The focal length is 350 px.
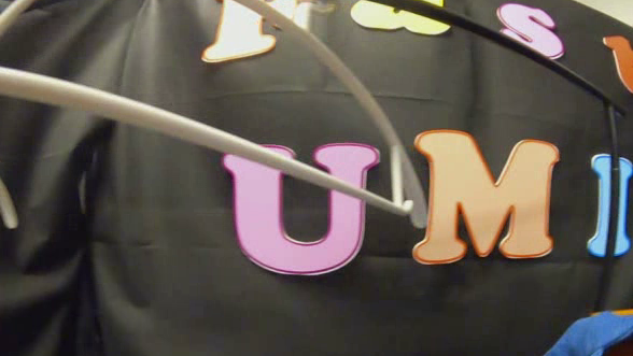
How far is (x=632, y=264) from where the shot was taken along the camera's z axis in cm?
54.5

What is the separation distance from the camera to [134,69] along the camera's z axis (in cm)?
70.1

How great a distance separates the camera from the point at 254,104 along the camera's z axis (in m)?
0.650

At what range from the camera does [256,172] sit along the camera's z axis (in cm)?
63.5

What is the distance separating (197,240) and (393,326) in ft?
1.397

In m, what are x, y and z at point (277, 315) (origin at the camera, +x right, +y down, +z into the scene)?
(-0.082, 0.291, 0.597)

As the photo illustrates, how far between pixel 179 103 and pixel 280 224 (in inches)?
14.14

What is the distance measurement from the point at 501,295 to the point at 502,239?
0.135 meters

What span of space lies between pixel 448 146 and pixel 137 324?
75.6 cm

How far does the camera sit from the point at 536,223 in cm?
58.5

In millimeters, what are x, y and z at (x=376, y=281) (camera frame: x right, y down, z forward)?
(109, 217, 597)

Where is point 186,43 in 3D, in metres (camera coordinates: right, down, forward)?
(-0.302, -0.366, 0.699)

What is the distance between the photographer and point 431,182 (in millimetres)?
607

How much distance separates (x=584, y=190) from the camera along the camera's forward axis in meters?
0.594

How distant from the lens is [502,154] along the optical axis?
1.989ft

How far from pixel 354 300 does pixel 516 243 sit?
349 millimetres

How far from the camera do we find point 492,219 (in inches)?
23.23

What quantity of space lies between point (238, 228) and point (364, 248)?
0.239 metres
